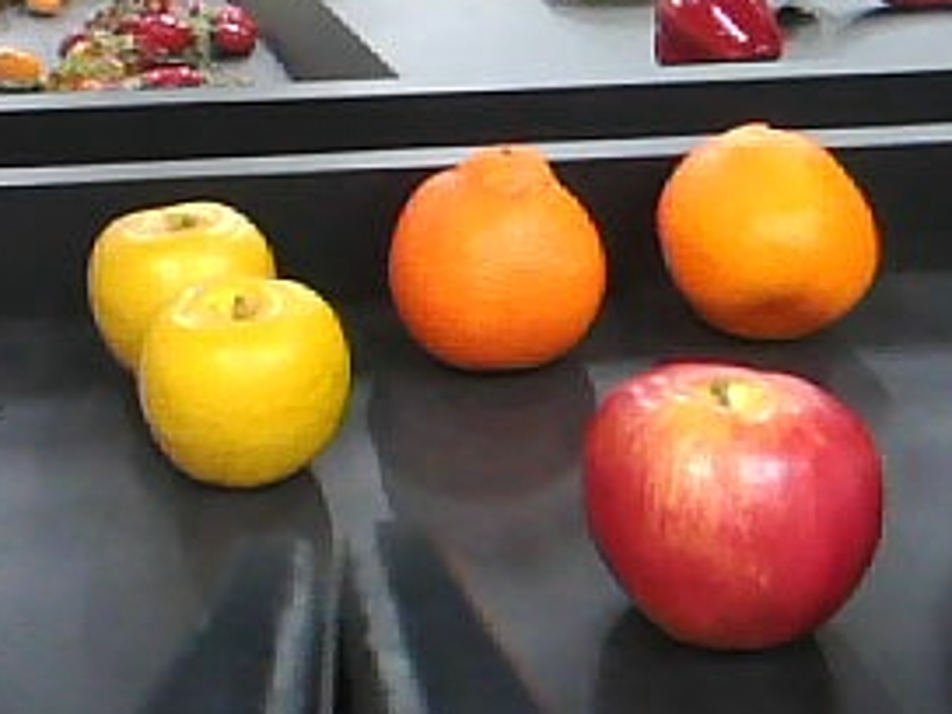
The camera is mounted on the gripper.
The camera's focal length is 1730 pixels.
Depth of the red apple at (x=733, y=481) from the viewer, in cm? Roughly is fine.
55 cm
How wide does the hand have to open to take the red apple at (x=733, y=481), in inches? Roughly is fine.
4 in
